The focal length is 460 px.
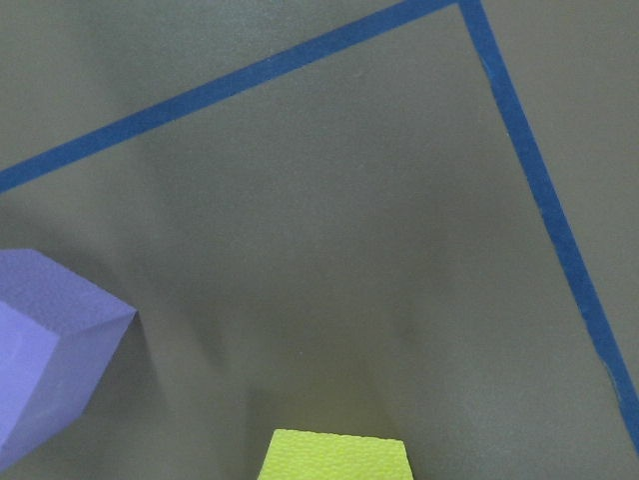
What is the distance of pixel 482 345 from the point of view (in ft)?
0.713

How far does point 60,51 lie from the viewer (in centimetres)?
22.4

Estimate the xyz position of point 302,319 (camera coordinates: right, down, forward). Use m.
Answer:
(-0.009, 0.039, 0.221)

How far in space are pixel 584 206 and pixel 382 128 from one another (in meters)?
0.100

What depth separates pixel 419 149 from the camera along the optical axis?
0.711 feet

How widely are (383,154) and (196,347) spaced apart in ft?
0.425

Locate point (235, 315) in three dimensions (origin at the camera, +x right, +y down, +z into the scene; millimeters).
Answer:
(-41, 37, 223)

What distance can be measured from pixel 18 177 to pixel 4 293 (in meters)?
0.083

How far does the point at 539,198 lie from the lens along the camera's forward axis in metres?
0.214

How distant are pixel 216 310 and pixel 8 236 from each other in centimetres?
11.0

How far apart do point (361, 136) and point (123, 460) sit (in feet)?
0.646

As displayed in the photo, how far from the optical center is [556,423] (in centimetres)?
21.7

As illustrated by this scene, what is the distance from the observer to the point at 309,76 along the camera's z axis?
0.716ft

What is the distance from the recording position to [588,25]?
0.211m

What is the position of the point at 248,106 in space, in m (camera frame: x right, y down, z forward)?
(-0.034, -0.063, 0.220)

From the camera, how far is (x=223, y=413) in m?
0.224

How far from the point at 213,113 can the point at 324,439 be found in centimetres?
16.3

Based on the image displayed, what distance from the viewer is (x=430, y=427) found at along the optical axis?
0.220 m
